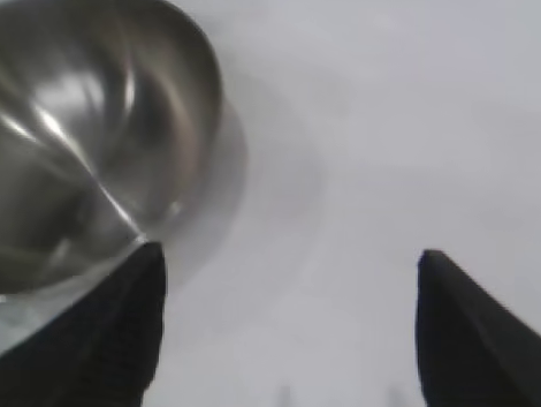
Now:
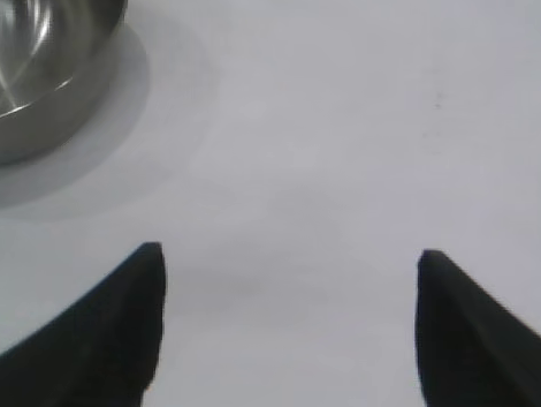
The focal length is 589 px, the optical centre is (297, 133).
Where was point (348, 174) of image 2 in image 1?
hidden
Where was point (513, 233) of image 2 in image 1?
out of view
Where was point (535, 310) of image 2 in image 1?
out of view
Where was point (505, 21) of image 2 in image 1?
out of view
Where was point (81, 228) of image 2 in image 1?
hidden
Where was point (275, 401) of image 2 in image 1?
out of view
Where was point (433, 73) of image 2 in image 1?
out of view
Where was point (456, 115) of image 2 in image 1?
out of view
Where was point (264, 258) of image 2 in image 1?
out of view
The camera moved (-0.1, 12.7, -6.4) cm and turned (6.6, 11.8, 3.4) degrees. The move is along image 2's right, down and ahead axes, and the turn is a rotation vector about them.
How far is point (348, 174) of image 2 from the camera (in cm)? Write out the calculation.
In image 1: hidden, so can't triangulate
Estimated depth ≈ 40.4 cm
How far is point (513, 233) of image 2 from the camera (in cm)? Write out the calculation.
In image 1: out of view, so can't triangulate
Estimated depth ≈ 38.0 cm
